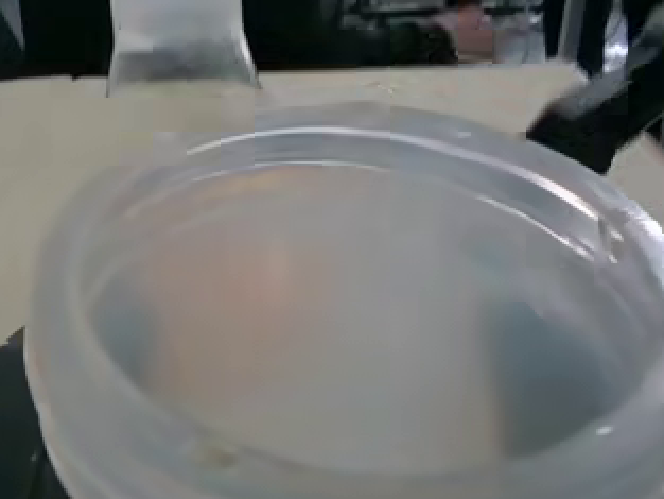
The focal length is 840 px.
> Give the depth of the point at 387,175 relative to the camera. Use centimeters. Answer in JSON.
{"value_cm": 8.1}
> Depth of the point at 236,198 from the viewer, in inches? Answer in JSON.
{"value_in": 3.2}
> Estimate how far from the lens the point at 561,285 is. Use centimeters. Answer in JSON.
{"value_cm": 7.5}
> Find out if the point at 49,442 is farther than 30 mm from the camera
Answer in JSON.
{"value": true}
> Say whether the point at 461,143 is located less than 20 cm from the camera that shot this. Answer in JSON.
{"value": true}
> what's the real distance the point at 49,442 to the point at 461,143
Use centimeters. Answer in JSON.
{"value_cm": 4.6}
